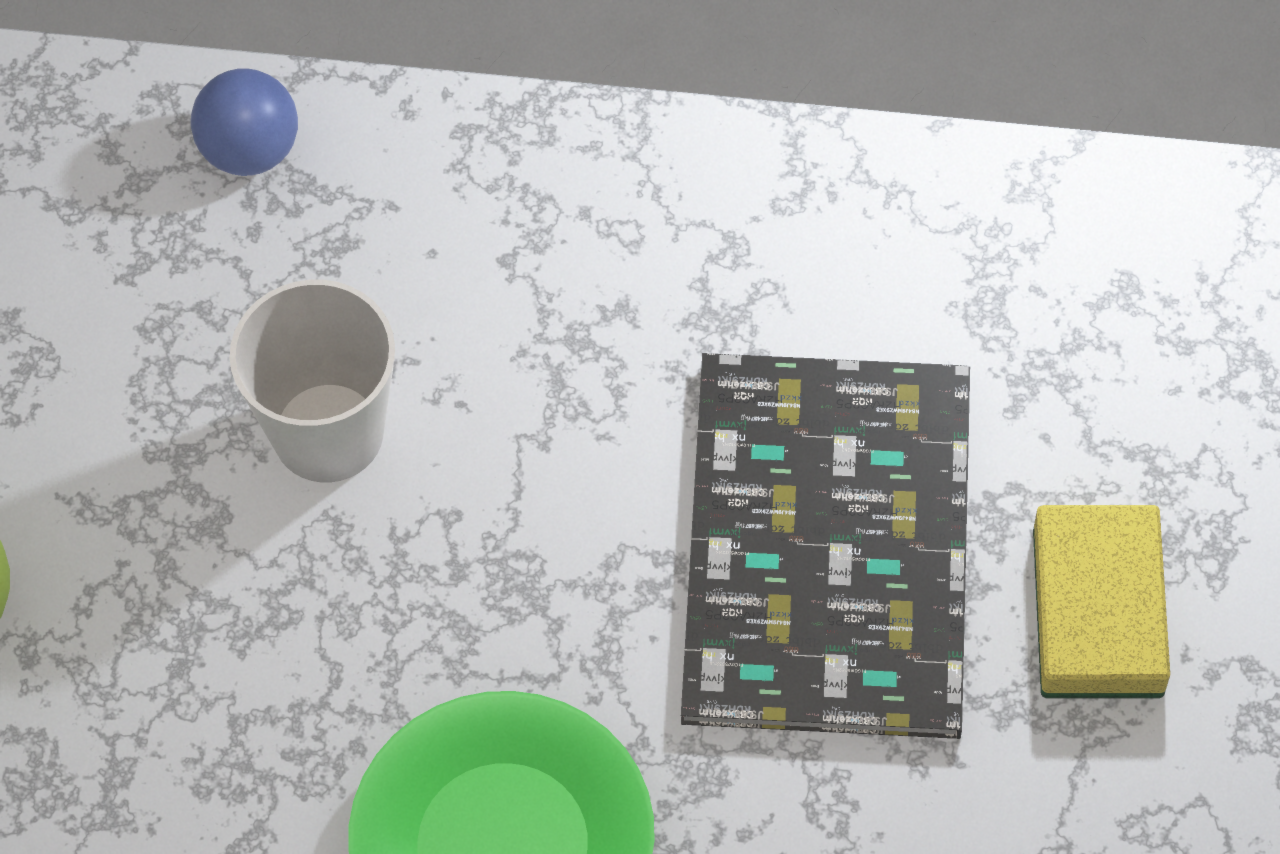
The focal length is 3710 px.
* **camera range gap the spot at (766, 98) over the book at (828, 547):** 107 cm
* **closer one (the cup at (317, 375), the spot at (919, 101)):** the cup at (317, 375)
* **Euclidean distance the book at (828, 547) to the cup at (317, 375):** 28 cm
* **the ball at (244, 122) distance from viewpoint:** 194 cm
* **Euclidean the spot at (17, 365)–the ball at (244, 122):** 17 cm
* **depth at the sponge at (1101, 601):** 184 cm
